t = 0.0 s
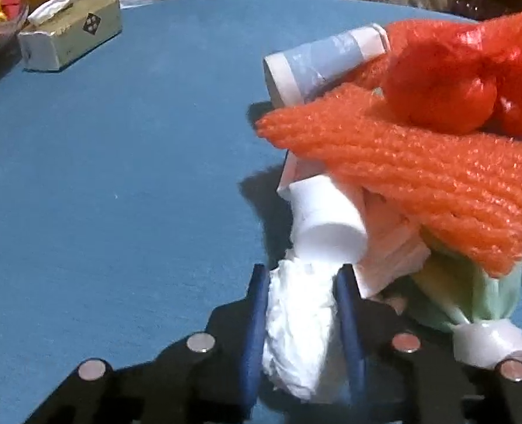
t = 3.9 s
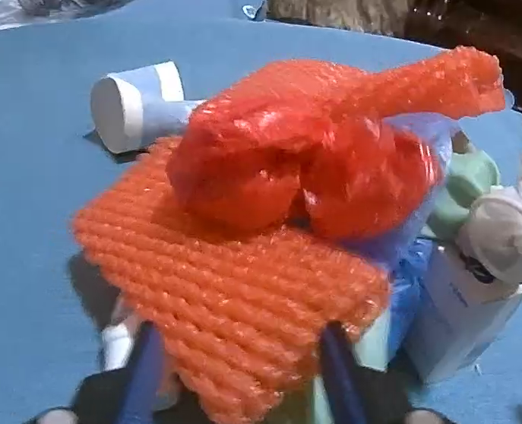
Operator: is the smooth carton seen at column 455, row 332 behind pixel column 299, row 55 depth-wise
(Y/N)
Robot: N
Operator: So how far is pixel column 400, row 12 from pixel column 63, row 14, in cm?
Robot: 181.4
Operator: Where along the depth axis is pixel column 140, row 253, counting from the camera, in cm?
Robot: 16.5
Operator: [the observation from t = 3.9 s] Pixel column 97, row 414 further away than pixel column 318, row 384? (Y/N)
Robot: N
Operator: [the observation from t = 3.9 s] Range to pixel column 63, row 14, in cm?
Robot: 55.4
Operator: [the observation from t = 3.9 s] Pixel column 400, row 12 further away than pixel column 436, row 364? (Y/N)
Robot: Y
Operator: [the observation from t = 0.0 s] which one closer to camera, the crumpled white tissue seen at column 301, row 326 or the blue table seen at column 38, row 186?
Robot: crumpled white tissue
